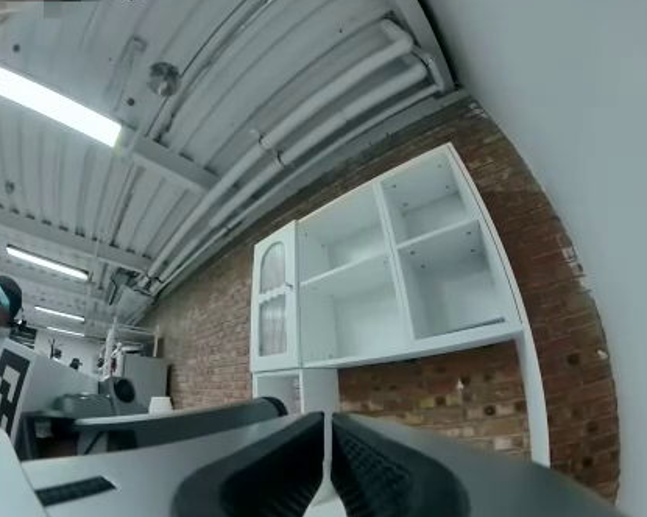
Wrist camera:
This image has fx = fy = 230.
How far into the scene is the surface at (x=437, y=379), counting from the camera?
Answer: It's roughly 29.7 inches from the lens.
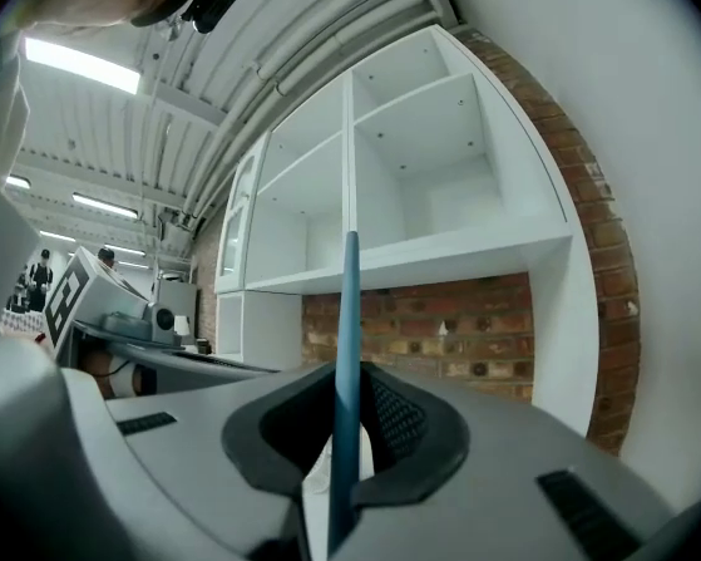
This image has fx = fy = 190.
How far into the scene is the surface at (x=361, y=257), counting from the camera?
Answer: It's roughly 11.2 inches from the lens.
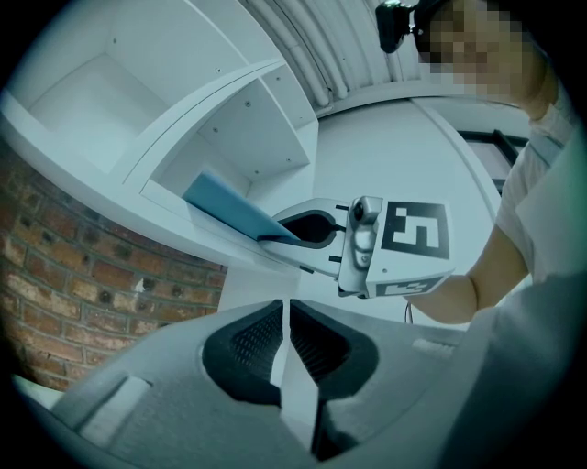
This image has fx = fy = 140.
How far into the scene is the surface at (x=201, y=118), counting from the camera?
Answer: It's roughly 4.5 inches from the lens.
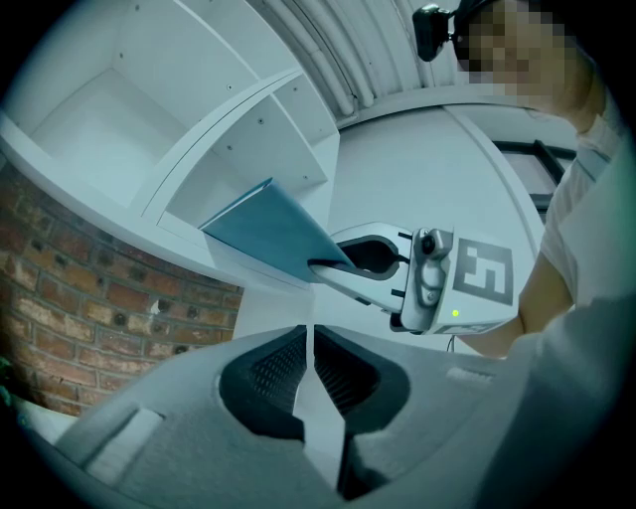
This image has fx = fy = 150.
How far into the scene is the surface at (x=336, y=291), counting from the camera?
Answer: It's roughly 24.8 inches from the lens.
